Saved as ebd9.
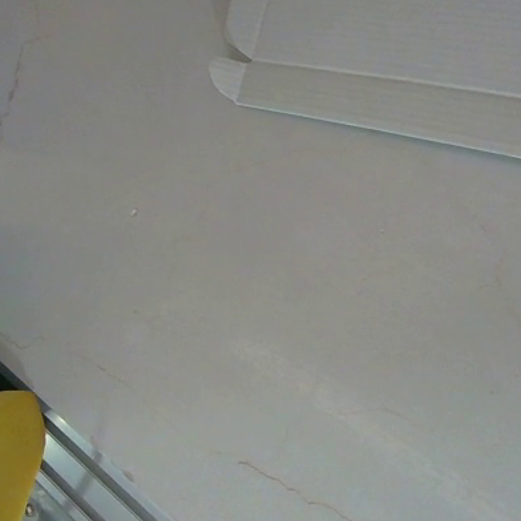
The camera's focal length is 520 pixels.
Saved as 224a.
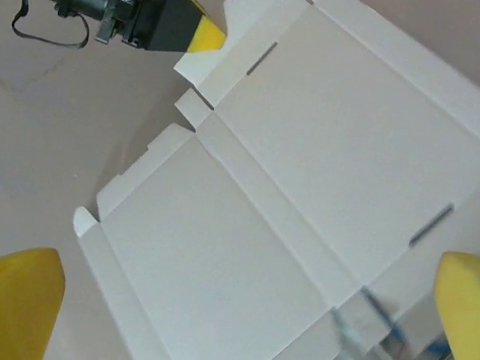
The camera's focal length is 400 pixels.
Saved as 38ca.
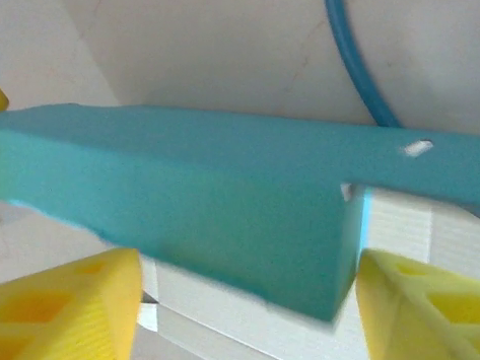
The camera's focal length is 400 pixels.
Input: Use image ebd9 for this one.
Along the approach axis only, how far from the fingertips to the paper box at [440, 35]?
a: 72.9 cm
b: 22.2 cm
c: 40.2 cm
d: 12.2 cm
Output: b
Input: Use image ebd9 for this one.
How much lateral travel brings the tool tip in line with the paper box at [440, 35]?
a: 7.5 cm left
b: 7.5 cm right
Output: b
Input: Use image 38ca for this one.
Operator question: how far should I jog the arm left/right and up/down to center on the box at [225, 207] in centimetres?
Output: 0.6 cm left; 1.4 cm up
